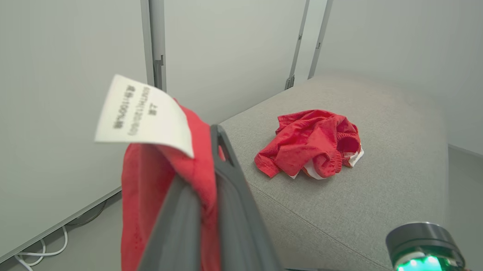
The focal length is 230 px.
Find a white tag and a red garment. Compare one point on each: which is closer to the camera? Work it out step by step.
White tag: pixel (143, 115), depth ~ 6.6 cm
Red garment: pixel (316, 133), depth ~ 45.0 cm
Compare the depths: 6.6 < 45.0
Answer: white tag
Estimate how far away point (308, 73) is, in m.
1.49
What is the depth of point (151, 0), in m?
0.63
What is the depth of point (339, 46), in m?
1.29
